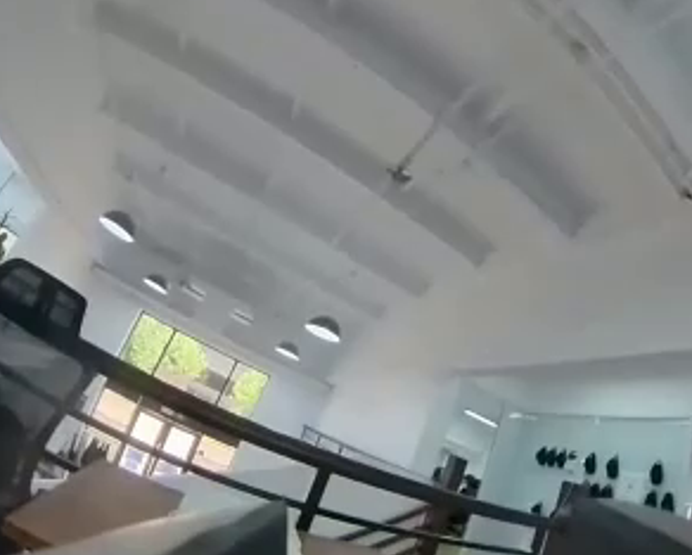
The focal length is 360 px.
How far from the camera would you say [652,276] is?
1903 mm

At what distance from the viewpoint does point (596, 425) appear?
10.984ft

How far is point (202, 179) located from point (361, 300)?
10.593ft

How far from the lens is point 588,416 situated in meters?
3.524

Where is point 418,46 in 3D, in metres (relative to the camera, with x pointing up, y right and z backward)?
(1.757, 0.462, -2.471)

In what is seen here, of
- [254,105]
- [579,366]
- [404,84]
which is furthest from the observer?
[254,105]

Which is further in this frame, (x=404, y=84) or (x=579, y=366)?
(x=404, y=84)

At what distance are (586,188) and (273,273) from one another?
5502 mm

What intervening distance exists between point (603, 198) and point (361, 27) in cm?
245.5

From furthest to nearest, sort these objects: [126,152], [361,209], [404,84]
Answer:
[126,152], [361,209], [404,84]

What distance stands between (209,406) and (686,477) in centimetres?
400.5

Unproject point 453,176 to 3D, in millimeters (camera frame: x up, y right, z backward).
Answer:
(1037, 1044, -3447)

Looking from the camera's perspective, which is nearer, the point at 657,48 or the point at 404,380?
the point at 657,48

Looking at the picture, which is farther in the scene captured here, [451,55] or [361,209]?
[361,209]

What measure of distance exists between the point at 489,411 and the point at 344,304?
327.0 cm

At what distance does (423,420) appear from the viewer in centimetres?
395.5

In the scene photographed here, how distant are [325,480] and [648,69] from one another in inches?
107.73

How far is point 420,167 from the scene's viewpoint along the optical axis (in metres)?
3.571

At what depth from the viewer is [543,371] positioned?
8.832 ft

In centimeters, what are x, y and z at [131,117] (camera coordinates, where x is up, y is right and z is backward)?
(217.9, -294.9, -460.3)

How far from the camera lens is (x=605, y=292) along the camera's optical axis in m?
2.239

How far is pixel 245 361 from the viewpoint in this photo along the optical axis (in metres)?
6.858

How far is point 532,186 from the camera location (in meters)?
2.799
